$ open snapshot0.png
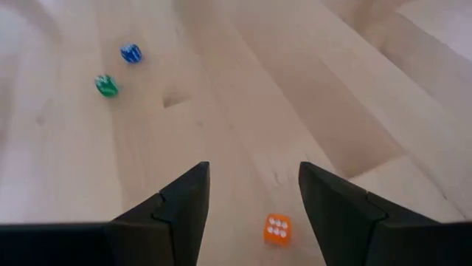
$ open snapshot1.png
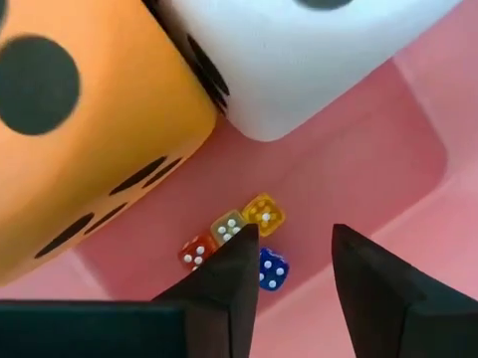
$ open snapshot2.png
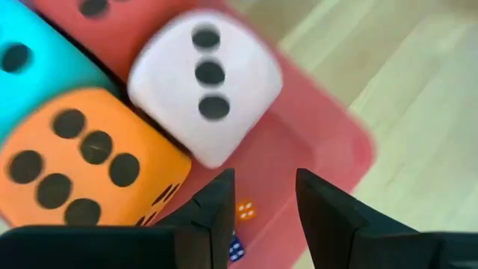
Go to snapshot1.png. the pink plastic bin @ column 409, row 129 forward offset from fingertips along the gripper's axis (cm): 6
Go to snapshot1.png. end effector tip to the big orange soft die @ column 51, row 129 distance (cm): 8
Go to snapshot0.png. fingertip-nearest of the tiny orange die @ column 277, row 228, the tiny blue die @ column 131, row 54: tiny orange die
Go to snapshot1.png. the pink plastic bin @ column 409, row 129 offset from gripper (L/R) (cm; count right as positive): +6
